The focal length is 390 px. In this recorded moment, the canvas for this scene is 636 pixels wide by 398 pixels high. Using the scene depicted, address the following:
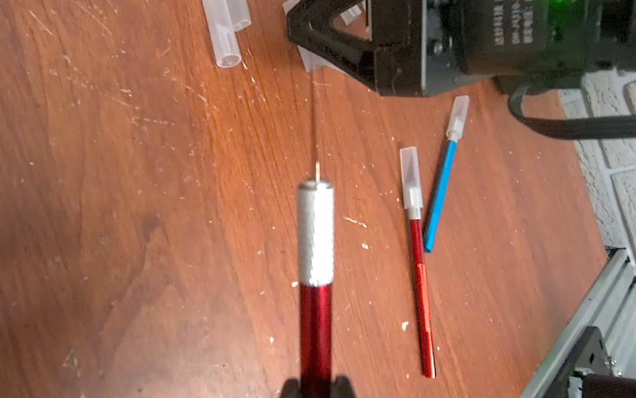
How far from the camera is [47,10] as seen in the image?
0.153 m

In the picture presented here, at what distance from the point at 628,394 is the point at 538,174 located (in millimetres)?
204

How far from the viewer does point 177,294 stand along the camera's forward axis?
0.170 meters

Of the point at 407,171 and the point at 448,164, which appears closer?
the point at 407,171

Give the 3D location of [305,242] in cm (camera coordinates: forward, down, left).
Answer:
(8.5, 0.9, 0.3)

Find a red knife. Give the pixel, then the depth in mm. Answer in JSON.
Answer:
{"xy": [418, 281], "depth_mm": 264}

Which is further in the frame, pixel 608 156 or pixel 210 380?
pixel 608 156

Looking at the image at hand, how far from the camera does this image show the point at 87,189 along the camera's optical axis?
15.4 cm

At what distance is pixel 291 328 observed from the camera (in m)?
0.203

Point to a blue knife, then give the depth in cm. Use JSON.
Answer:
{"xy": [438, 197], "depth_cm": 29.4}

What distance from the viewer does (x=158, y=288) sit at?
0.166 meters

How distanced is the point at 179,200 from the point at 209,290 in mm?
40

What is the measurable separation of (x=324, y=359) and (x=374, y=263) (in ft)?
0.538

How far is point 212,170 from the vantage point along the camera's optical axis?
7.40 inches

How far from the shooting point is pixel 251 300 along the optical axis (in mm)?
191

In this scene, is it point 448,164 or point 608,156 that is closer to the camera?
point 448,164

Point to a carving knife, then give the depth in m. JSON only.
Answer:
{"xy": [317, 292], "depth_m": 0.085}

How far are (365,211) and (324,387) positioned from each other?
0.551 feet

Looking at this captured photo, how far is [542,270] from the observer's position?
401mm

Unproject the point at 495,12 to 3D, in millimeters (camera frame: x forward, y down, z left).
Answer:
(145, -67, -68)
